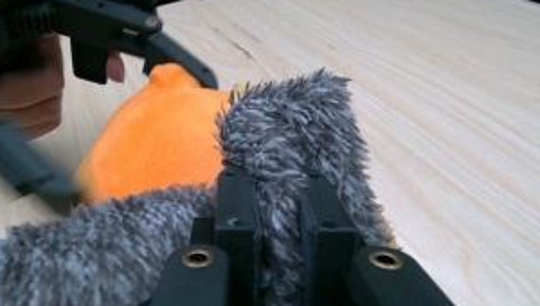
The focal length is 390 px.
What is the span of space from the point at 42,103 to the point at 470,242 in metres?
0.244

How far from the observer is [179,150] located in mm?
111

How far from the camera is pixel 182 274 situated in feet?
0.200

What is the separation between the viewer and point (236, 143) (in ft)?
0.308

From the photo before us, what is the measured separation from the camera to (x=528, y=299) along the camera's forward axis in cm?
20.3

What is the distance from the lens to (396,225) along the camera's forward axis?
0.780 feet

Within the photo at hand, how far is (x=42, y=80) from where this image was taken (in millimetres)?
185

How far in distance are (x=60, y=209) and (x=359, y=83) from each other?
0.958 ft

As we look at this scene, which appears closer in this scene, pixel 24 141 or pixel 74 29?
pixel 24 141

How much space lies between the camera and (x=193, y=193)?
9.4 cm

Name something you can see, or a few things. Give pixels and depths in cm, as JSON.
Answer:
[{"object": "orange ball", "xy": [157, 141], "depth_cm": 11.4}]

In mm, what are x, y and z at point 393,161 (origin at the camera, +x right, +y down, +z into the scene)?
(84, 6, 281)

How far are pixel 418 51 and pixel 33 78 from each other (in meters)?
0.348

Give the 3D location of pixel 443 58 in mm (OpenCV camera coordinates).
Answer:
(162, -89, 390)

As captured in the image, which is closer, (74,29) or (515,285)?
(74,29)

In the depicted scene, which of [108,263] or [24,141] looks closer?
[108,263]

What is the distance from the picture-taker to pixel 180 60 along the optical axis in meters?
0.168

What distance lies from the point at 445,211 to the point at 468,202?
18mm
